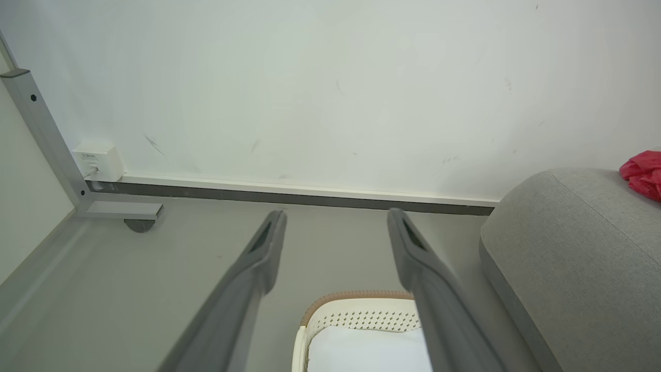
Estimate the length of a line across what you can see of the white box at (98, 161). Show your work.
Actual size ≈ 11.9 cm
Edge pixels: (88, 140), (108, 181)
Size in pixels = √((108 − 88)² + (181 − 140)²) = 46 px
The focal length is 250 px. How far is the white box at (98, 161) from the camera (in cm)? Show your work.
Depth = focal length × actual size ÷ size in pixels = 250 × 11.9 ÷ 46 = 64.7 cm
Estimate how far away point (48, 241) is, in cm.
52.1
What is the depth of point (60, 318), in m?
0.467
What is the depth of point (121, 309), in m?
0.500
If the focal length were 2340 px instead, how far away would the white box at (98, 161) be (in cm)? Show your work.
Depth = focal length × actual size ÷ size in pixels = 2340 × 11.9 ÷ 46 = 605.3 cm
